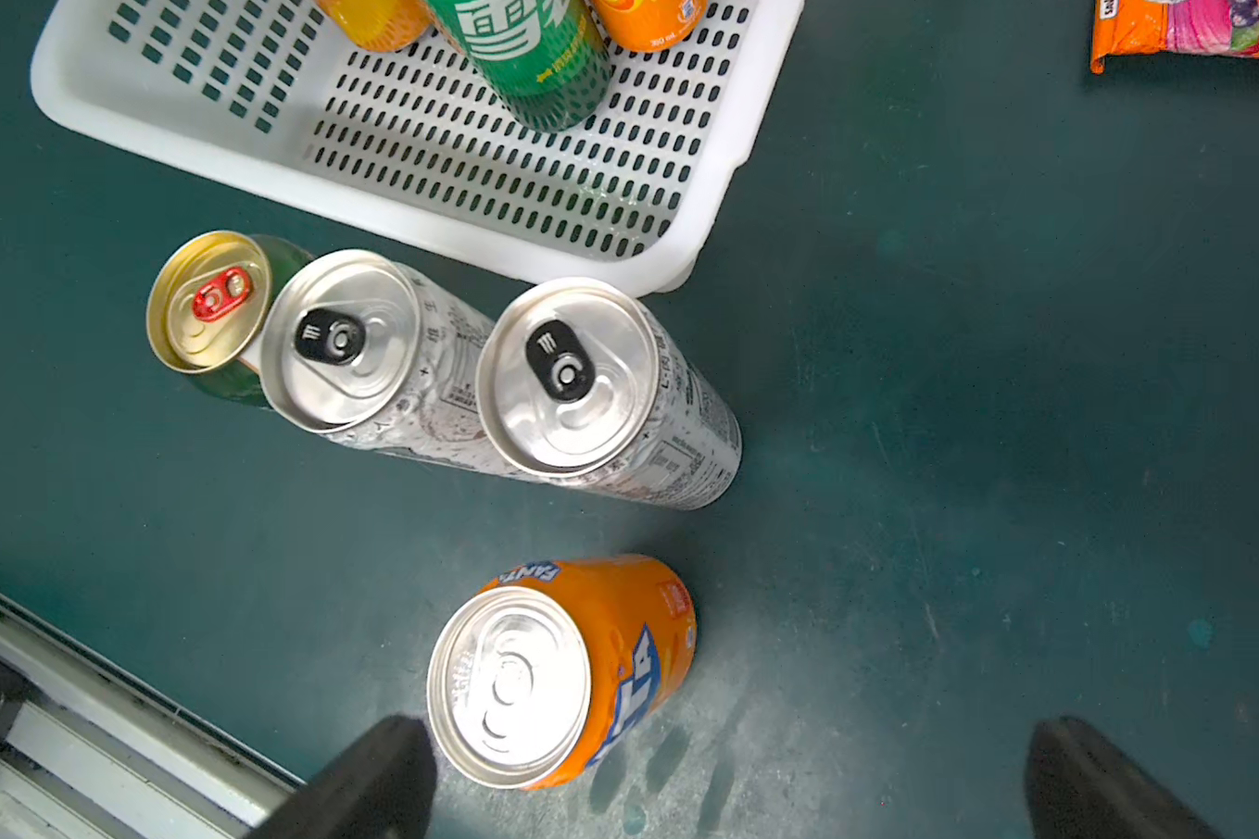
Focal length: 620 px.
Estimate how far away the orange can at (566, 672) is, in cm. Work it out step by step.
Physical span ≈ 6.2 cm
Edge pixels: (487, 586), (623, 734)
Span in the image = √((623 − 487)² + (734 − 586)²) = 201 px
Distance from the camera = focal length × physical span ÷ span in the image = 620 × 6.2 ÷ 201 = 19.1 cm
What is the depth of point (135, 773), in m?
0.327
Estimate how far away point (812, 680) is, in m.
0.287
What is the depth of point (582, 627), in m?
0.192
